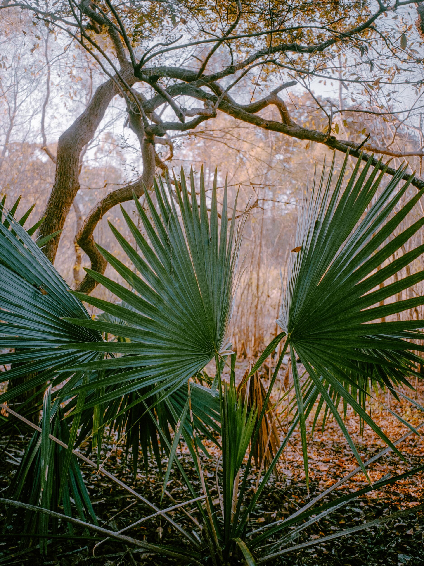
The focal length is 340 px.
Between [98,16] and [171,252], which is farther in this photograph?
[98,16]

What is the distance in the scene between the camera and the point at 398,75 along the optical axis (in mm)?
2662

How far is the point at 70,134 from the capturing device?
9.25 ft

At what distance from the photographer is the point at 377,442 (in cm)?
273

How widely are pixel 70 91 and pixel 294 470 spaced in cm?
562

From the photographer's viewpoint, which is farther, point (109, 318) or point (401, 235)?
point (109, 318)

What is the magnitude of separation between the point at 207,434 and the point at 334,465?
1456 millimetres

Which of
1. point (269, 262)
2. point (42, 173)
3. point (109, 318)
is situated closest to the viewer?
point (109, 318)

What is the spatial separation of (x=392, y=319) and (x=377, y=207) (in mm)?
3682

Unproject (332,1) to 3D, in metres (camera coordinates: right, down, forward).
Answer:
(0.86, -2.02, 2.46)

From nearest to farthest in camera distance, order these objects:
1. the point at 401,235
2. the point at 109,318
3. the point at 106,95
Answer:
the point at 401,235 < the point at 109,318 < the point at 106,95

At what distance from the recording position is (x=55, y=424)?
1.10 metres

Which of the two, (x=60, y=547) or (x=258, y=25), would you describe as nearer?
(x=60, y=547)

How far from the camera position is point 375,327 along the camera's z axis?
750 mm

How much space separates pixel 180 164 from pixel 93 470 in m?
4.94

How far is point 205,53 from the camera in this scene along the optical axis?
4426mm

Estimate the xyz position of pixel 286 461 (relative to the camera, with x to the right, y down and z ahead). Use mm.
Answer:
(507, 1211, 2330)

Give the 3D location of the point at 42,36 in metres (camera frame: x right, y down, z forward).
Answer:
(-1.70, -2.48, 3.45)

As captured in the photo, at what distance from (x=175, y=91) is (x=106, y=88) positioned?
2.47 feet

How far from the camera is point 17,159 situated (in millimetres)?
5895

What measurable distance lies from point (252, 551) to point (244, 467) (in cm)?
112

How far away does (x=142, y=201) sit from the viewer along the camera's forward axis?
13.2ft

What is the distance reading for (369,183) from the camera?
33.0 inches
